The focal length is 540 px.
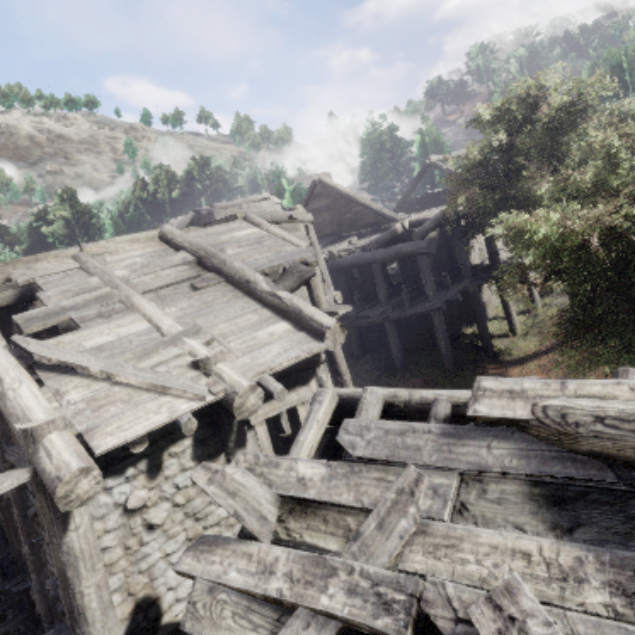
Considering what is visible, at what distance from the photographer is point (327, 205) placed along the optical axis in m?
26.2

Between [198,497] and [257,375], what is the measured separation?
2.05 metres

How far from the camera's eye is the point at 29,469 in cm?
745

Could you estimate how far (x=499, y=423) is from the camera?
4.26 meters

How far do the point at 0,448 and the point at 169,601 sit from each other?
3.75 m

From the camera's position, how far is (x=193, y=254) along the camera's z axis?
41.6ft

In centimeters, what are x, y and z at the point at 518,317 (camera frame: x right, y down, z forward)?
(924, -6, 2448)

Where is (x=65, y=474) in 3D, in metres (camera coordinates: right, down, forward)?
(-3.01, 1.85, 7.02)

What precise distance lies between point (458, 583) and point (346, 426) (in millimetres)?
1798

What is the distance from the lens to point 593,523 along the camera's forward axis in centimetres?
344

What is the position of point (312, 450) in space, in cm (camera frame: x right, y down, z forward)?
(-3, 128, 552)

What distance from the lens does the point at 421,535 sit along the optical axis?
4.05m

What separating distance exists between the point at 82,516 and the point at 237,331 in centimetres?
382

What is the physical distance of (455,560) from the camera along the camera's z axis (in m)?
3.78

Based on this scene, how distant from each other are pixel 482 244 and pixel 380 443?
22.9 meters

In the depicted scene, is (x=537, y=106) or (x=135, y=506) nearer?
(x=135, y=506)

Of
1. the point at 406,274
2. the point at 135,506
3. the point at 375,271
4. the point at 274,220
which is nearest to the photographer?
the point at 135,506

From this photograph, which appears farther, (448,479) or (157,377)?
(157,377)

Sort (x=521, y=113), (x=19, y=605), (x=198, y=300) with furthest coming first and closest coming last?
(x=521, y=113) → (x=19, y=605) → (x=198, y=300)

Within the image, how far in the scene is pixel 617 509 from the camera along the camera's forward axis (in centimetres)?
341

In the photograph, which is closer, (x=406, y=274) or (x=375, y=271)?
(x=375, y=271)

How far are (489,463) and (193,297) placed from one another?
8.24m

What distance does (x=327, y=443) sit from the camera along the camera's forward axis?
249 inches
